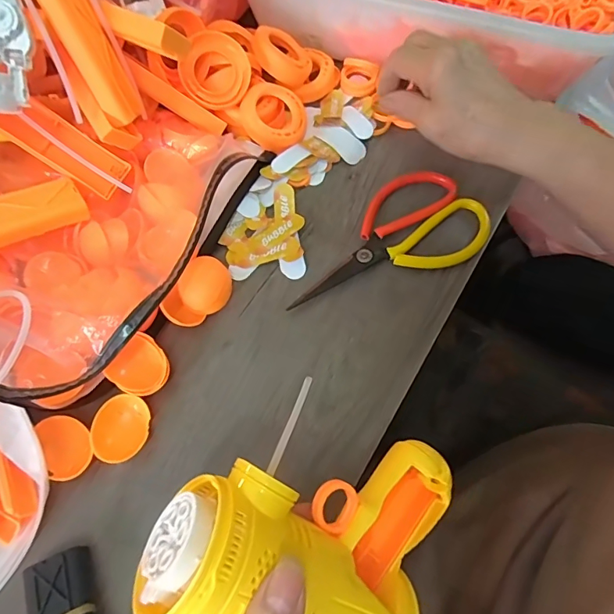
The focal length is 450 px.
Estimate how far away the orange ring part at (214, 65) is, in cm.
37.7
